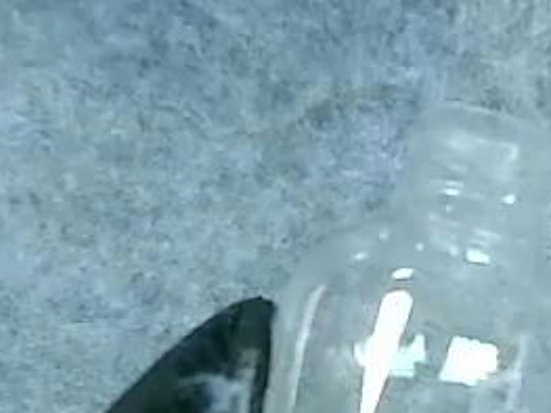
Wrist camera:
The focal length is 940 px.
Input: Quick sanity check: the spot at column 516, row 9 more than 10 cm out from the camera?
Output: Yes.
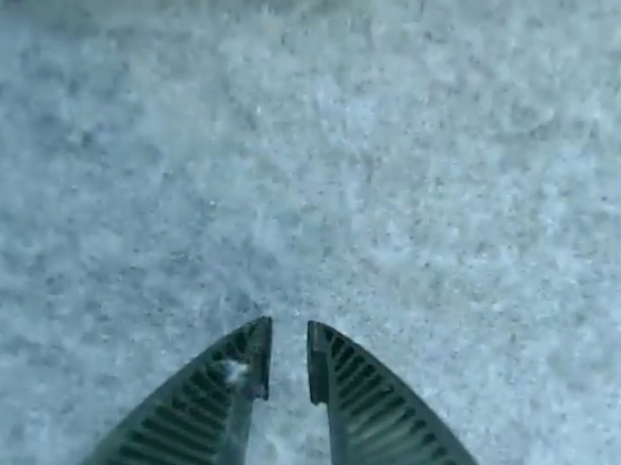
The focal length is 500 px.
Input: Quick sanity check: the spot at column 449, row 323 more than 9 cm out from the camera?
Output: Yes.
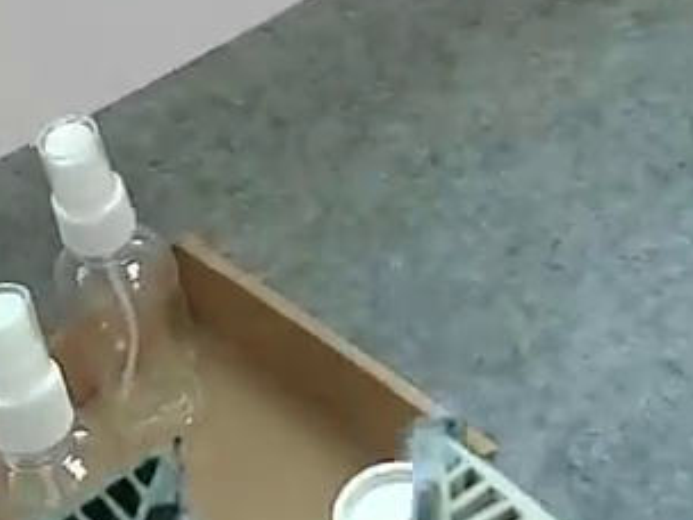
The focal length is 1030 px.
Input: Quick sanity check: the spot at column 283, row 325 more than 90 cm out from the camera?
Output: No.
